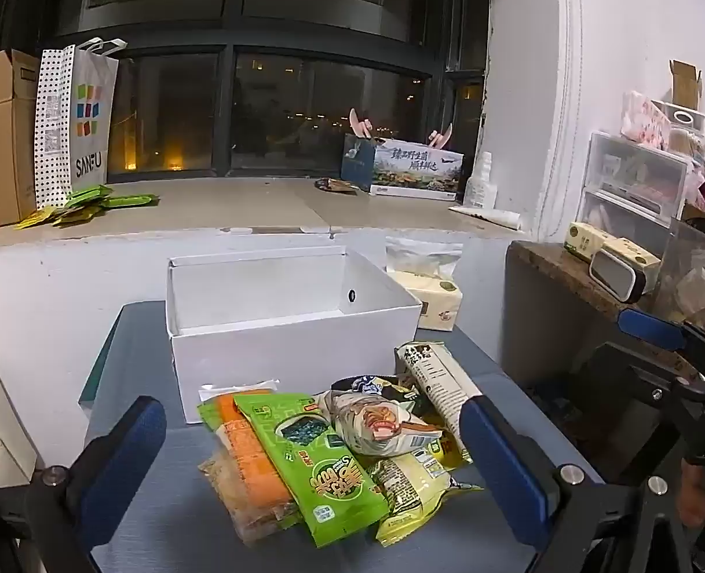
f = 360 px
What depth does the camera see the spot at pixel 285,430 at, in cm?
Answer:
26.9cm
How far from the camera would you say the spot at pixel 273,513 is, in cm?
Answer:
22.6cm
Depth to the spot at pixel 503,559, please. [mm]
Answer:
237mm
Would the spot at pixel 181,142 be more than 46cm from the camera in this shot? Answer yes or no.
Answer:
Yes
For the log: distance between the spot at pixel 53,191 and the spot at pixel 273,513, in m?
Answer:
0.810m
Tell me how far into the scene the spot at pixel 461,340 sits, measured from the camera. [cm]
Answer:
57.9cm
